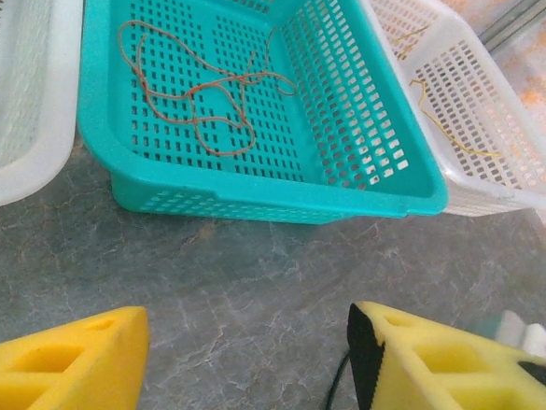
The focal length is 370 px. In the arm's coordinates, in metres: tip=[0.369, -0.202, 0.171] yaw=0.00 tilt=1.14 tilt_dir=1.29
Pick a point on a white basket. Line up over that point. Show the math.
White basket: pixel (7, 99)
Spot straight below the gripper: (110, 386)
Gap right in the picture ≈ -0.105 m
Gap up in the picture ≈ 0.163 m
Picture right, in the arm's axes = (cos(yaw), sin(yaw)) = (cos(0.00), sin(0.00)) = (1.000, 0.000)
Picture up, in the arm's axes = (-sin(yaw), cos(yaw)) = (0.000, 1.000)
Move = gap right × picture right + gap up × picture up = -0.105 × (1.000, 0.000) + 0.163 × (0.000, 1.000) = (-0.105, 0.163) m
Target = tip + move = (0.369, -0.202) + (-0.105, 0.163) = (0.264, -0.039) m
Distance to move = √((-0.105)² + 0.163²) = 0.194 m
Already lined up (within 0.02 m)? 0.194 ≥ 0.02, so no
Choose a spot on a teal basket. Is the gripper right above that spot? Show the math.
Teal basket: pixel (342, 152)
Spot straight below the gripper: (110, 386)
Gap right in the picture ≈ 0.165 m
Gap up in the picture ≈ 0.203 m
Picture right, in the arm's axes = (cos(yaw), sin(yaw)) = (cos(0.00), sin(0.00)) = (1.000, 0.000)
Picture up, in the arm's axes = (-sin(yaw), cos(yaw)) = (0.000, 1.000)
Move = gap right × picture right + gap up × picture up = 0.165 × (1.000, 0.000) + 0.203 × (0.000, 1.000) = (0.165, 0.203) m
Target = tip + move = (0.369, -0.202) + (0.165, 0.203) = (0.534, 0.001) m
Distance to move = √(0.165² + 0.203²) = 0.262 m
Lined up (within 0.02 m)? 0.262 ≥ 0.02, so no
